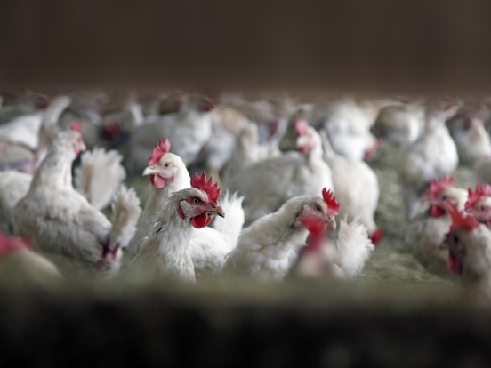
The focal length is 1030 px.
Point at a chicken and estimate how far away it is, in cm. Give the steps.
Location: (65, 213)
Edges: (49, 146), (83, 270)
Apparent span = √((83 − 49)² + (270 − 146)²) = 129 px
True span ≈ 32.0 cm
Depth = focal length × true span ÷ apparent span = 1030 × 32.0 ÷ 129 = 255.5 cm
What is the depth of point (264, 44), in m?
3.308
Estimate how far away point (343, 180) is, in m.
2.981
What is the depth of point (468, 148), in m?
3.263
